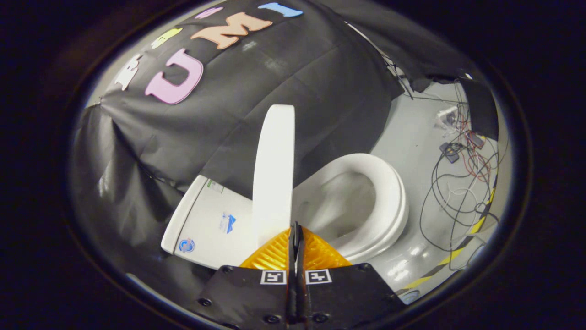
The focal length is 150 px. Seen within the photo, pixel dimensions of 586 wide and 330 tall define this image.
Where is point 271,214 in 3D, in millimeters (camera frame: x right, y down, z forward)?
(-24, 46, 134)

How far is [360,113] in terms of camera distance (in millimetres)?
715

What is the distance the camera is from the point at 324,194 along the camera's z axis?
455 mm

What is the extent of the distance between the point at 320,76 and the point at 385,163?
57.3 cm

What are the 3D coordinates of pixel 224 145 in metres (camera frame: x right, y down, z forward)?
(-0.332, -0.134, 0.622)

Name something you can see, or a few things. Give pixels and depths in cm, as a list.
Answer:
- glossy grey floor (412,133): 65.6 cm

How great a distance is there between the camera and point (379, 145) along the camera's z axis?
2.720ft

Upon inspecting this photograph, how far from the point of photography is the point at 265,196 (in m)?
0.137

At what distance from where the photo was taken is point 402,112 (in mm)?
787

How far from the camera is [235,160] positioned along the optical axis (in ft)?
2.189

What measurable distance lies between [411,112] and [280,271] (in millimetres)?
1144

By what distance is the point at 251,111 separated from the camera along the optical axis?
58.2 centimetres

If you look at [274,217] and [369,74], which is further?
[369,74]

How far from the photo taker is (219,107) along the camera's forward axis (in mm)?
535

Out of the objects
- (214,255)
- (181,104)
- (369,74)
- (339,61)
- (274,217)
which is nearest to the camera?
(274,217)

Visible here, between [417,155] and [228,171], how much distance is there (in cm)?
95.6

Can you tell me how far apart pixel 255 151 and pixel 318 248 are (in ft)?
2.085

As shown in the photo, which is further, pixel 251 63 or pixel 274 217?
pixel 251 63
